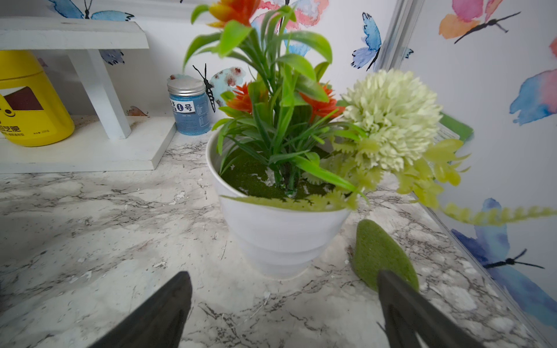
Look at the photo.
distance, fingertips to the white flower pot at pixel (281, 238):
3.4 cm
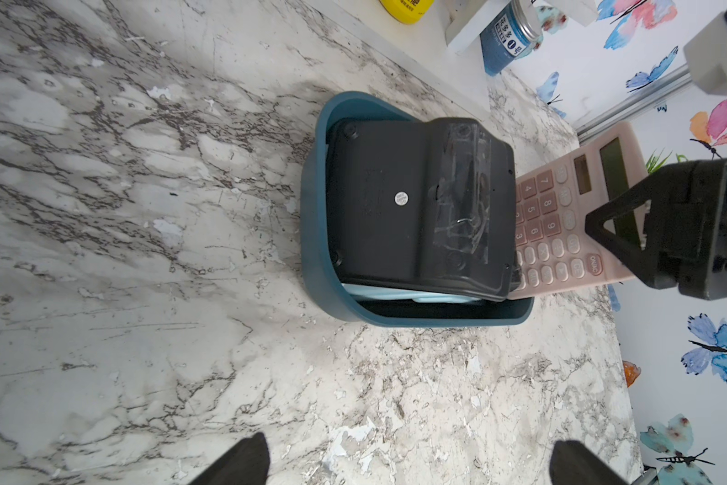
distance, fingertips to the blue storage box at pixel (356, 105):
21.8 cm
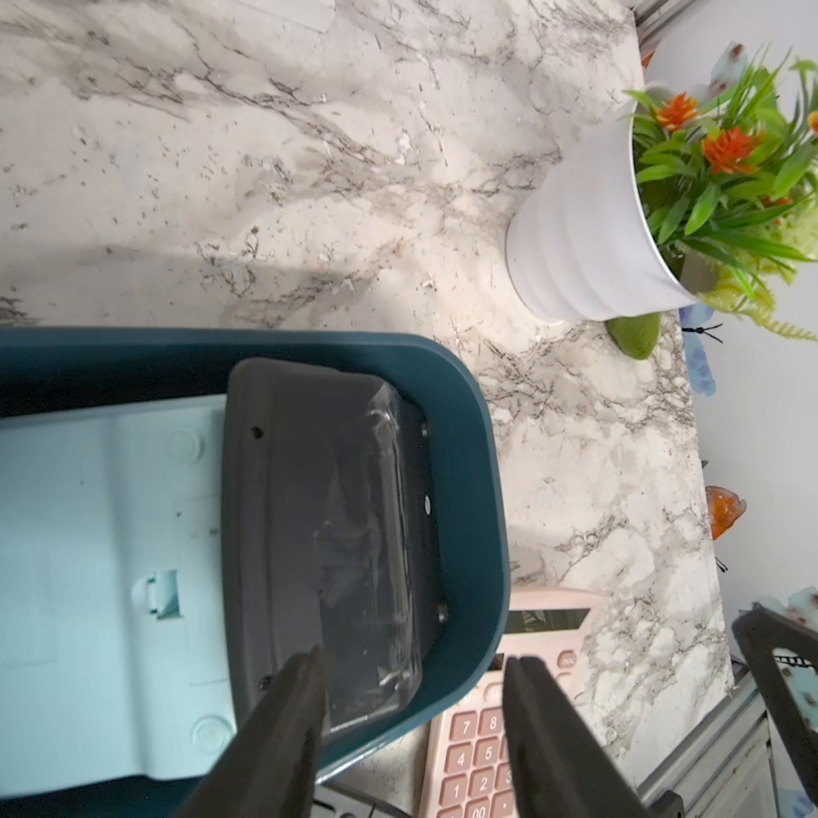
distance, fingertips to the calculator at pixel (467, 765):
22.7 cm
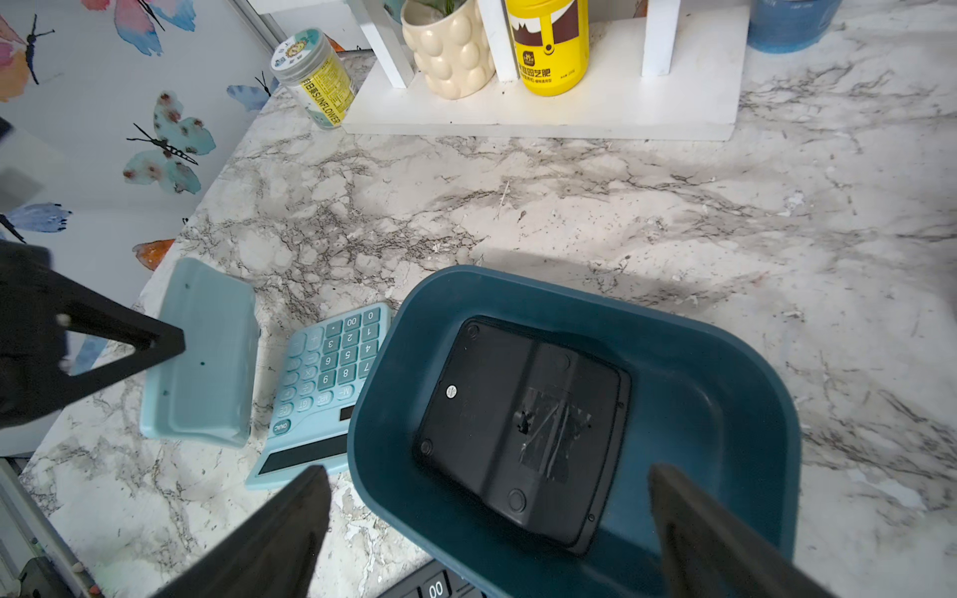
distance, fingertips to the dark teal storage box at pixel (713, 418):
20.2 cm
